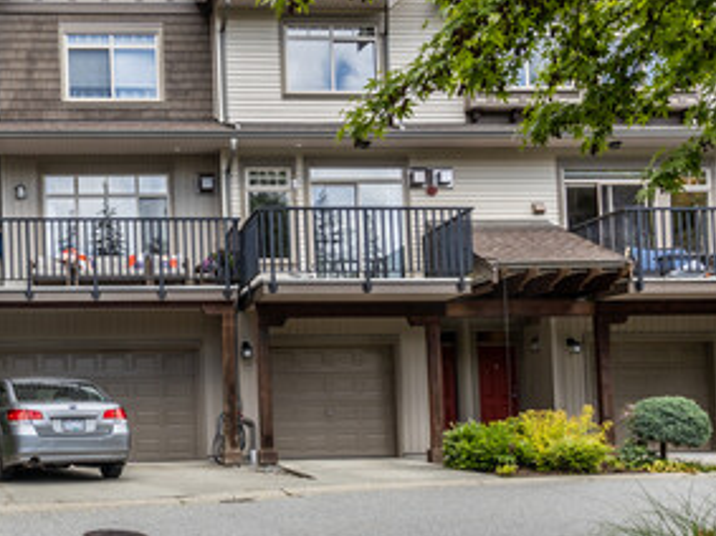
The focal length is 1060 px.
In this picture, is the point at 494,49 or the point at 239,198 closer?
the point at 494,49

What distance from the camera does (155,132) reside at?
18.0m

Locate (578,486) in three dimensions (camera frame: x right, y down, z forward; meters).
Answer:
(2.82, 2.80, 14.00)

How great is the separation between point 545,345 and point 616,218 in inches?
115

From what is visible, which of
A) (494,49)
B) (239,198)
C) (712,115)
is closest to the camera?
(494,49)

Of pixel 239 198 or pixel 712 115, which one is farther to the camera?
pixel 239 198

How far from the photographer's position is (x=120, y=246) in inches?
694

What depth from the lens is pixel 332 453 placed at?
19699mm

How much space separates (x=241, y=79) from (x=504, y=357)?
744cm

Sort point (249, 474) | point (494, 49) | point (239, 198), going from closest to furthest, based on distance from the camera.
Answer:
point (494, 49)
point (249, 474)
point (239, 198)

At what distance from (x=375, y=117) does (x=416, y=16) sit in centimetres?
1344

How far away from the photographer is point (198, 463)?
17.7 m

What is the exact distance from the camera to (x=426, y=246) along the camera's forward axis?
1754 centimetres

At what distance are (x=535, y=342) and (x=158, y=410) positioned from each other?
7.25 meters

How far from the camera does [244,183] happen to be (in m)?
19.2

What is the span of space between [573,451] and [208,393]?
672 centimetres

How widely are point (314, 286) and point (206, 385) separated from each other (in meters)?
3.54

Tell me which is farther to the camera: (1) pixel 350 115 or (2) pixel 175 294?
(2) pixel 175 294

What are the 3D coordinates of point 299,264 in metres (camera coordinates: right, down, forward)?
(-0.97, -0.07, 17.48)

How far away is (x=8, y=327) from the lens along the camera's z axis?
60.4ft

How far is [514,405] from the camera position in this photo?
68.9ft

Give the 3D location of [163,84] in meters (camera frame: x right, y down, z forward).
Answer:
(-3.59, -3.38, 19.28)

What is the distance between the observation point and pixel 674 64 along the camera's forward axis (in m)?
7.50
